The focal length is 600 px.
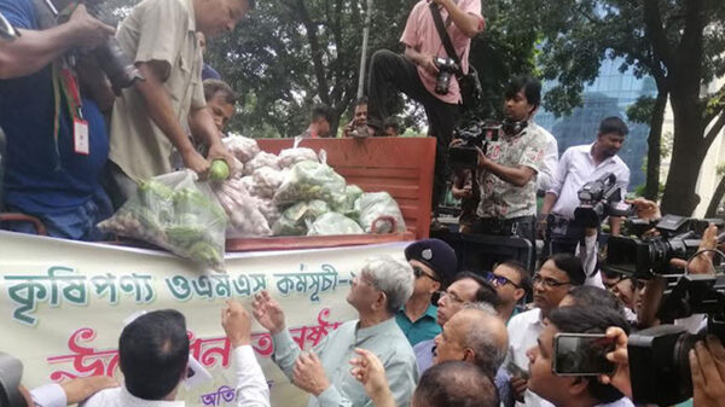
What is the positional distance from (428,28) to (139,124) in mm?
1957

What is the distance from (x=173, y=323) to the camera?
180 centimetres

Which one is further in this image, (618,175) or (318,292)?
(618,175)

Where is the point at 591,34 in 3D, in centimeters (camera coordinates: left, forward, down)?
(-391, 1018, -289)

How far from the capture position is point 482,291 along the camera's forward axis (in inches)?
106

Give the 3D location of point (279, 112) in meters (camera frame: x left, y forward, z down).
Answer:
(1.93, 13.93, -2.12)

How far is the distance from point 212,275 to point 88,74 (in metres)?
0.90

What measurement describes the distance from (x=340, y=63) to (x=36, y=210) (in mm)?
10502

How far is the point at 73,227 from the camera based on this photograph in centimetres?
218

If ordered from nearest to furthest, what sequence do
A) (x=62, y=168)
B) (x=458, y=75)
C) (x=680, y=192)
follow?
(x=62, y=168) < (x=458, y=75) < (x=680, y=192)

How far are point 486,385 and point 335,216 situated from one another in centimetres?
149

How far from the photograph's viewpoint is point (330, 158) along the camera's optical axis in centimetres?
375

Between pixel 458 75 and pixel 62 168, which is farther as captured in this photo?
pixel 458 75

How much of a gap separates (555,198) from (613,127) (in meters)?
0.64

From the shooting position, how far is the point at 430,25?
368cm

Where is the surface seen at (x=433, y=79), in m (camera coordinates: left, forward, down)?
(-0.44, 3.68, -0.77)

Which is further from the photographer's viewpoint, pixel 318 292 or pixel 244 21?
pixel 244 21

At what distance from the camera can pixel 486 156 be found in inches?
148

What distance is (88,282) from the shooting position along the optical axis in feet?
6.54

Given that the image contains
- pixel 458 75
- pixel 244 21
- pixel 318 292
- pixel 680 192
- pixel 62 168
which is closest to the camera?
pixel 62 168

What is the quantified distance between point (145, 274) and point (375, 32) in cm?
938

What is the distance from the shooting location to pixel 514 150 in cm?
373

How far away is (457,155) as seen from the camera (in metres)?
3.41
